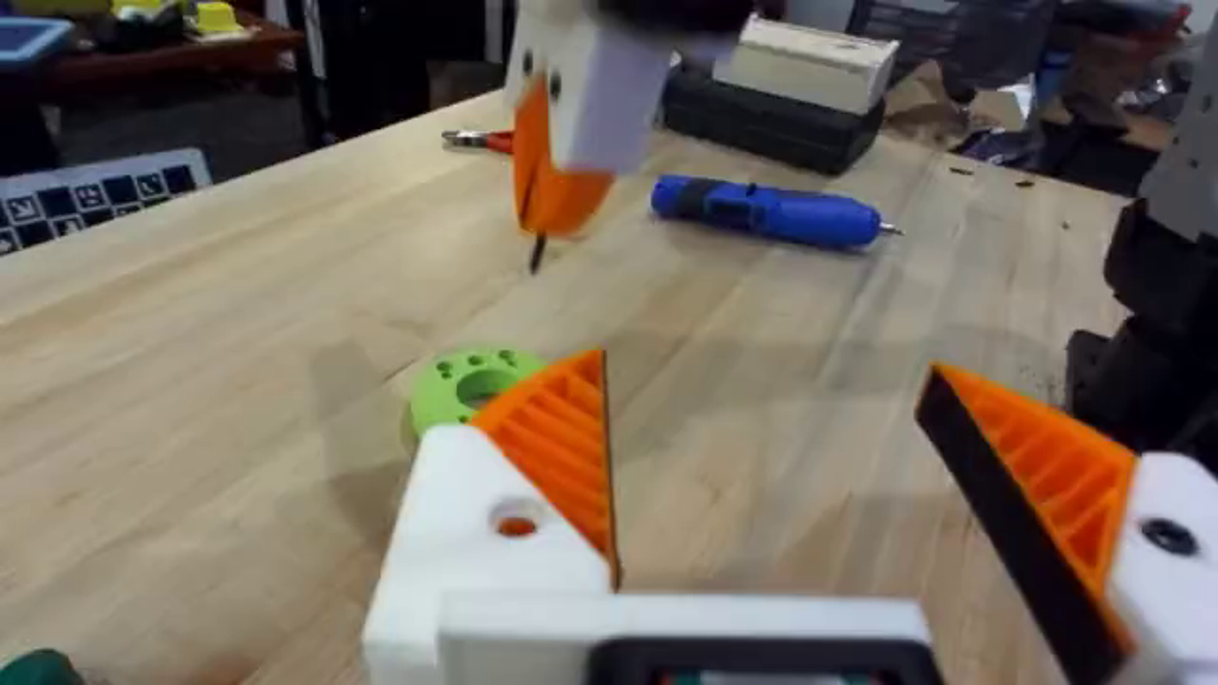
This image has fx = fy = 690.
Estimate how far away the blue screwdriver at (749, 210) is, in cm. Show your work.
Actual size ≈ 24.0 cm
Edge pixels: (651, 197), (898, 230)
Size in the image = √((898 - 651)² + (230 - 197)²) = 249 px
Distance = focal length × actual size / size in the image = 690 × 24.0 / 249 = 66.5 cm
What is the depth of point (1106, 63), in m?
1.535
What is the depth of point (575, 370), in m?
0.177
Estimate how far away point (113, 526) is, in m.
0.331
